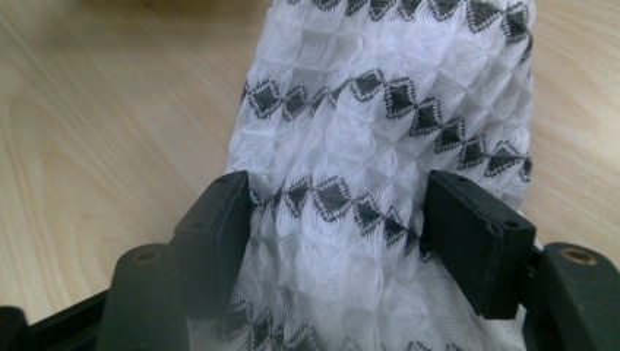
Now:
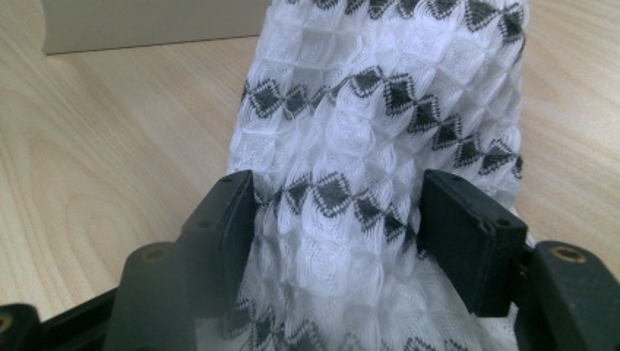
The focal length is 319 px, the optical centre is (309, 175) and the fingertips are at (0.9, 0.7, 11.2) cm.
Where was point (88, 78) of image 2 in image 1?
[99, 84]
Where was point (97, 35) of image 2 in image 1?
[109, 39]
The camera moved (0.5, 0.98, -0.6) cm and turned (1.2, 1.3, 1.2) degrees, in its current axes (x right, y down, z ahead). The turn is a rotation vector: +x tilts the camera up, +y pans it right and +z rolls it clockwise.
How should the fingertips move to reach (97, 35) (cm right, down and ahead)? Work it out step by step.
Same point in image 1: (109, 39)
Lens distortion: small
Corrected for the turn = (109, 39) rotated by (-1.2, -1.3, -1.2) degrees = (98, 49)
Parallax in y = 49 - 35 = 14 px
Pixels from centre = 49 - 175 = -126 px
Depth = (focal length * move down - pixels from centre * move ahead) / parallax = (319 * 0.98 - (-126) * (-0.6)) / 14 = (312.62 - 75.6) / 14 = 237.02 / 14 = 16.9 cm
Right of the camera: about -11.4 cm
Down from the camera: about -7.5 cm
Offset = (right, down, depth) - fingertips = (-11.4, -7.5, 16.9) - (0.9, 0.7, 11.2) = (-12.3, -8.2, 5.7) cm
Is that point where the fingertips would close? no
